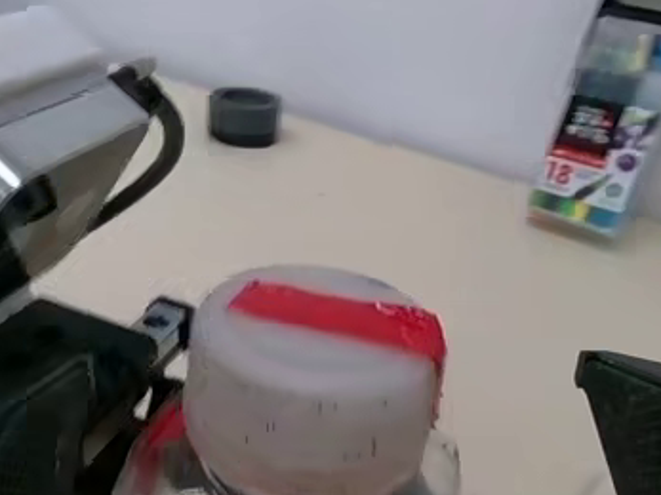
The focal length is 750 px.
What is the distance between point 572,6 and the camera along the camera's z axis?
64.7 cm

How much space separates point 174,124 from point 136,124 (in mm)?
55

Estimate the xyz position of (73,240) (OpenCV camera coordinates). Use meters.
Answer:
(-0.053, -0.001, 0.152)

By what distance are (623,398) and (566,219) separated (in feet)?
1.679

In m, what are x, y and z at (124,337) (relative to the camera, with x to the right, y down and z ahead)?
(-0.046, 0.020, 0.164)

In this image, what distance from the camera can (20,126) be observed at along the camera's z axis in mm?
112

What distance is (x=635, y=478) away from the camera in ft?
0.300

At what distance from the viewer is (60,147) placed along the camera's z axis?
0.115m

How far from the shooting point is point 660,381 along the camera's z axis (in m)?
0.089

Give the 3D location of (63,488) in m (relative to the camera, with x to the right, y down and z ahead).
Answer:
(-0.032, 0.029, 0.085)

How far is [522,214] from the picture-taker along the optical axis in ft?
2.070

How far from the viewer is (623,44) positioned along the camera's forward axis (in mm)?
604

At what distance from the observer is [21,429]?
0.075 m

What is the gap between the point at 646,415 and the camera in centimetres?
9.0
